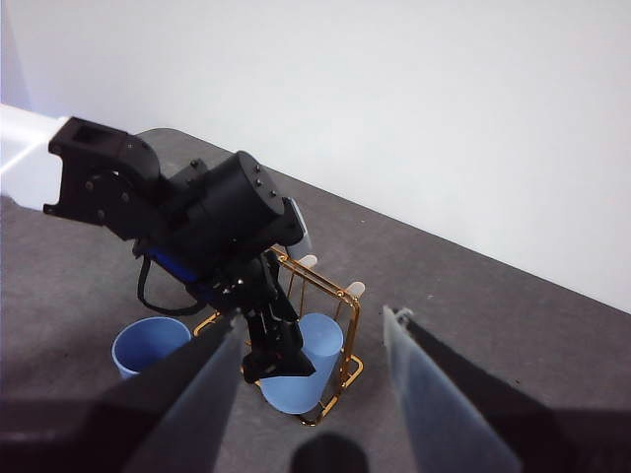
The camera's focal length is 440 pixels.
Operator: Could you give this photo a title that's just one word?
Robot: Robotics
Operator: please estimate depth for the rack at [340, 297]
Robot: about 524 mm
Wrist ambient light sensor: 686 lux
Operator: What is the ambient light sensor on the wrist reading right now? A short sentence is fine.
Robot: The wrist's ambient light sensor reads 686 lux.
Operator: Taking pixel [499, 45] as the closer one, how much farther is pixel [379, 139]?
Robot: about 184 mm
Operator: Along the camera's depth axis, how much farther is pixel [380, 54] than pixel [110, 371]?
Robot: about 224 mm
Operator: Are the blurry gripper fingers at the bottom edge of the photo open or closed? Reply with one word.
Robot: Open
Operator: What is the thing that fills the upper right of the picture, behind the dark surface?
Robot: A plain white wall
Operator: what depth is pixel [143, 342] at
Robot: about 539 mm
